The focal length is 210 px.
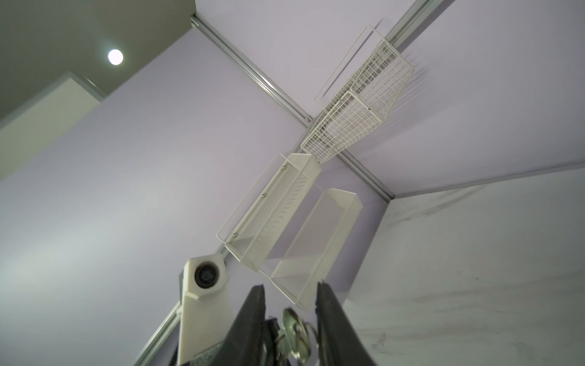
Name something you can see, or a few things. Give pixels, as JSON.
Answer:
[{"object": "key", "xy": [292, 319]}]

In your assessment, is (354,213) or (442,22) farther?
(354,213)

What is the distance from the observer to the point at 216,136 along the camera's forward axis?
67.5 cm

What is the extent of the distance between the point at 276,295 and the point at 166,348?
0.301 meters

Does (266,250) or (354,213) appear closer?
(266,250)

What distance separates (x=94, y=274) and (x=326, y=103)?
76.7cm

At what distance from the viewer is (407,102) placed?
1.648ft

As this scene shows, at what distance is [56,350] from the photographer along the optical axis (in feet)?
1.541

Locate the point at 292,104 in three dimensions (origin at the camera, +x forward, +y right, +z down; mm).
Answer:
(757, 11, -250)

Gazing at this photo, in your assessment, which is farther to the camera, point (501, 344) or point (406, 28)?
point (406, 28)

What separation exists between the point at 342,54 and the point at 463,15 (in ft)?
0.759

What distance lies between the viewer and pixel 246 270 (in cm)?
61.2

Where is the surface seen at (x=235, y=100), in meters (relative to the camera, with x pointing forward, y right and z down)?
(0.721, -0.187, -0.251)

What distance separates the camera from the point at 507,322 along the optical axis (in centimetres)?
31.6

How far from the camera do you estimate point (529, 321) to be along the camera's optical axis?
0.299 m

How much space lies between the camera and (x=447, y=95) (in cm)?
43.6

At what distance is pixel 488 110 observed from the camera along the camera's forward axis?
410 millimetres

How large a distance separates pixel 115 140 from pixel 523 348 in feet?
3.091
